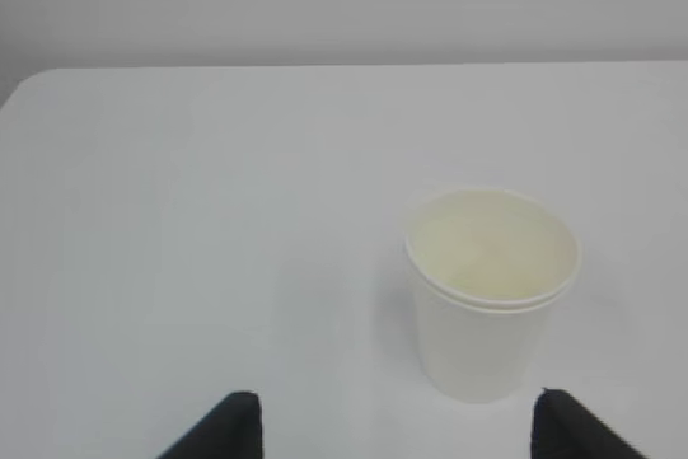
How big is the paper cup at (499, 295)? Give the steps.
True size ≈ 9.5 cm
Edge pixels: (484, 189), (513, 390)
Size in the image = √((513 - 484)² + (390 - 189)²) = 203 px
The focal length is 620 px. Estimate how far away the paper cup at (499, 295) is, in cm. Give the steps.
Depth = focal length × true size / size in the image = 620 × 9.5 / 203 = 29.0 cm
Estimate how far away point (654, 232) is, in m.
0.388
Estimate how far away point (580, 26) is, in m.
0.537
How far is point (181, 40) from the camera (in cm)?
54.2
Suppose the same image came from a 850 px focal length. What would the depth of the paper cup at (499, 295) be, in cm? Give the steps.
Depth = focal length × true size / size in the image = 850 × 9.5 / 203 = 39.8 cm
